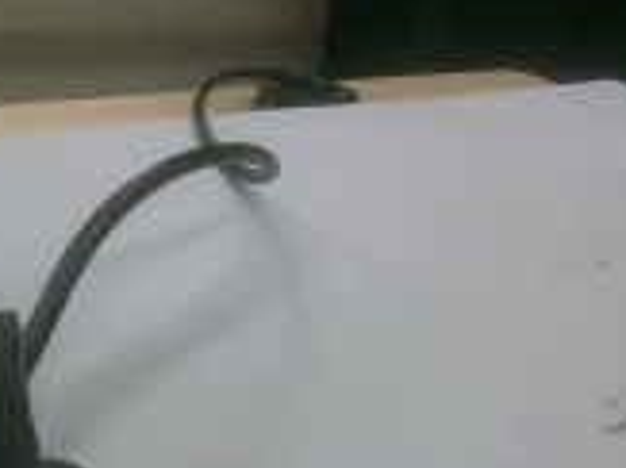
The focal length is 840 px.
how far away is the spot at pixel (x=443, y=132) from the camera in this shot
Answer in centimeters.
Answer:
53.5 cm
Which of the spot at pixel (x=393, y=159) or the spot at pixel (x=209, y=63) is the shorter distance from the camera?
Answer:
the spot at pixel (x=393, y=159)
Give an estimate of the distance between the spot at pixel (x=209, y=63) and the spot at pixel (x=393, y=159). Answer in centimeters.
Answer:
137.4 cm
distance from the spot at pixel (x=24, y=128) to the spot at pixel (x=470, y=151) in centimeters?
Answer:
26.3 cm
Next, the distance between the spot at pixel (x=443, y=132) and the spot at pixel (x=297, y=5). Answer in centimeters.
Answer:
140.4 cm
How far does the camera sit from the spot at pixel (x=470, y=151) in centimeters?
Answer:
51.2 cm
Estimate how far from the lens the spot at pixel (x=612, y=335) is. Answer in centimeters.
Answer:
33.2 cm
